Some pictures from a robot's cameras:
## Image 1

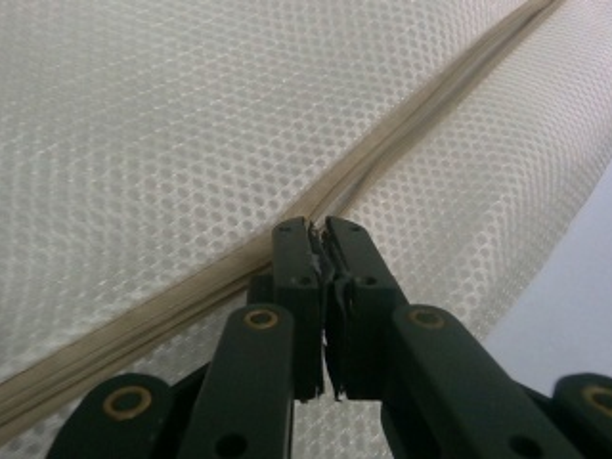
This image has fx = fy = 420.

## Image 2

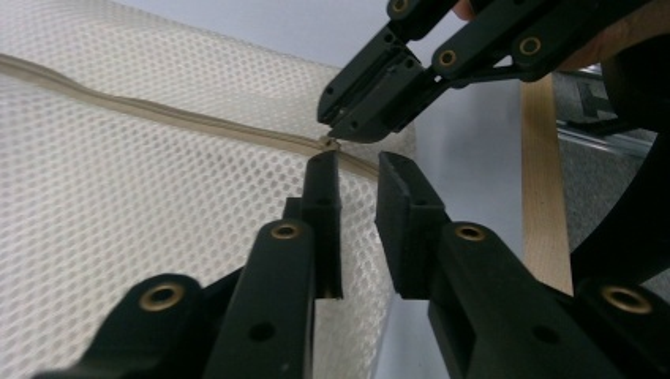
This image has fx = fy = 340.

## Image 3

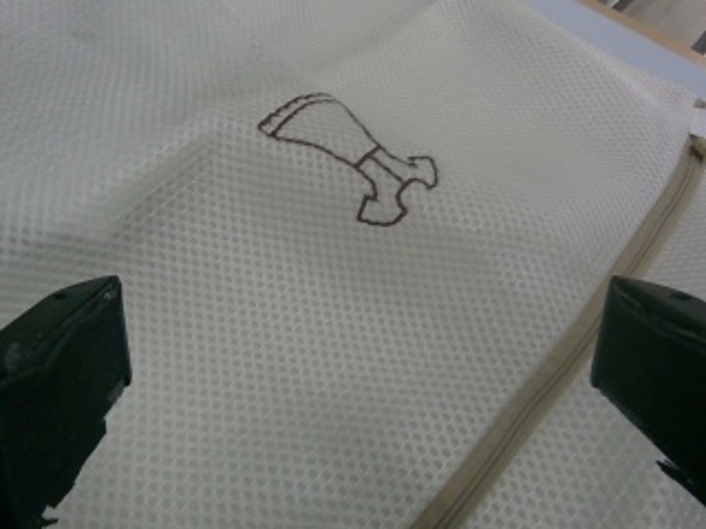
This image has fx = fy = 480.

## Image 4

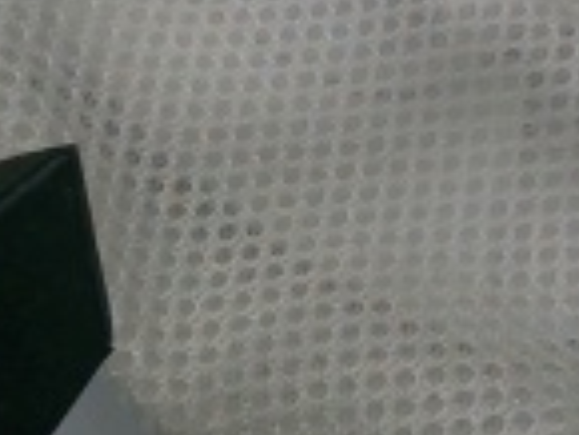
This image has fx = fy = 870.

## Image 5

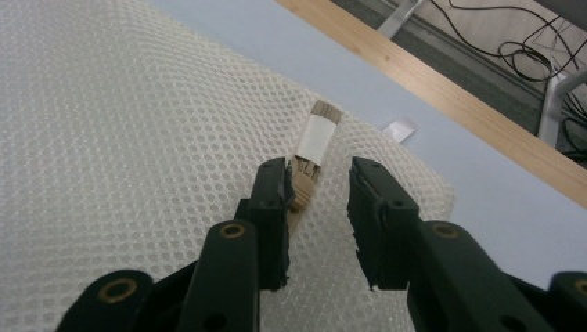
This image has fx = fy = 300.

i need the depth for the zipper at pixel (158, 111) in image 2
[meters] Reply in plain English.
In camera coordinates, the zipper at pixel (158, 111) in image 2 has a depth of 0.155 meters.
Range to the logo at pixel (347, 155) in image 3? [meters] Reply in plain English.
The logo at pixel (347, 155) in image 3 has a depth from the camera of 0.197 meters.
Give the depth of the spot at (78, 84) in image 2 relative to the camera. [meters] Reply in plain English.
The spot at (78, 84) in image 2 has a depth from the camera of 0.157 meters.
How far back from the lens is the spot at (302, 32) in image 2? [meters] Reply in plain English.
By my estimate, the spot at (302, 32) in image 2 is 0.220 meters from the camera.
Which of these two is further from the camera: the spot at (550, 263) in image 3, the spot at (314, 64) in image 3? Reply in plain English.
Comparing the spot at (550, 263) in image 3 with the spot at (314, 64) in image 3, the object at greater depth is the spot at (314, 64) in image 3.
